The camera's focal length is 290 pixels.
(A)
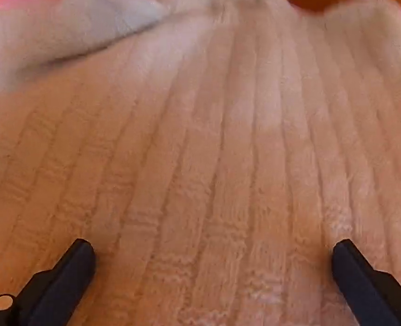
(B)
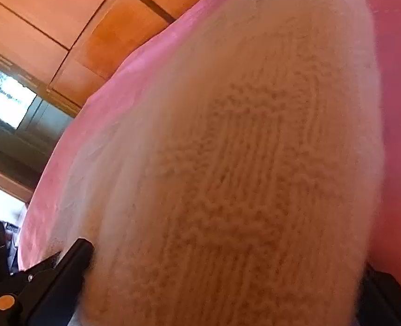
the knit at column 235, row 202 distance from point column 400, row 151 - 8 cm
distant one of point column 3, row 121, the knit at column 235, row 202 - Point column 3, row 121
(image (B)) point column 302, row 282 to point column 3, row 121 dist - 407 cm
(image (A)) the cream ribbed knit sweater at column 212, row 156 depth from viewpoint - 15 cm
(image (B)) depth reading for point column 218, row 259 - 8 cm
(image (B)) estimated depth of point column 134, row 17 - 54 cm
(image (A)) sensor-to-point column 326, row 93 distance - 19 cm
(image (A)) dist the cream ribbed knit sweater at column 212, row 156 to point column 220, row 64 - 9 cm
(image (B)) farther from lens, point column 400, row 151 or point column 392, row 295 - Point column 400, row 151
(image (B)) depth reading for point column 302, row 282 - 7 cm
